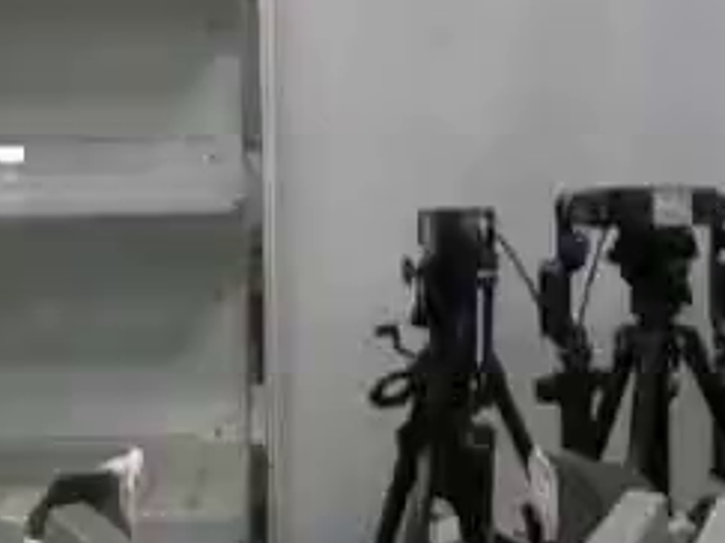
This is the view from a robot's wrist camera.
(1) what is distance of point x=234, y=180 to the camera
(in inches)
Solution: 43.3 inches
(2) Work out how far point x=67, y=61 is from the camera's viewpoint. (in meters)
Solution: 1.438 meters
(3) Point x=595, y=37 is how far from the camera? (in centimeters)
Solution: 170.0 centimeters
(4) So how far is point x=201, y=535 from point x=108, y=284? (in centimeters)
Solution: 49.3 centimeters
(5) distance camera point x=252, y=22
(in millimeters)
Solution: 965 millimeters
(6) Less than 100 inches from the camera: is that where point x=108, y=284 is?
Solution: Yes
